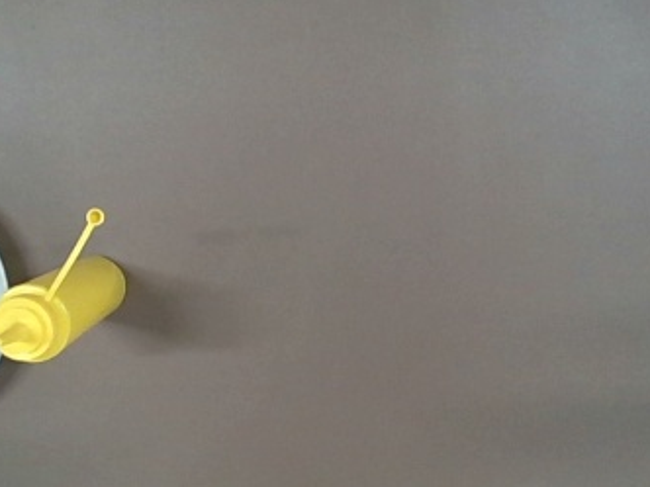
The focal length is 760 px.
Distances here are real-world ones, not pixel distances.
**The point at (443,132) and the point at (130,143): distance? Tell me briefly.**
Roughly 23.0 centimeters.

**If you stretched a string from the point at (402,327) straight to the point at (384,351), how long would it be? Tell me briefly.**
Close to 2.3 centimeters.

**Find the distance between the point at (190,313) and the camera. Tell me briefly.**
57.3 centimeters or so.

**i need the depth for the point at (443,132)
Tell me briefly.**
56.0 centimeters, roughly.

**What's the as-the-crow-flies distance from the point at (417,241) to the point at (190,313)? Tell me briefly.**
About 18.0 centimeters, straight-line.

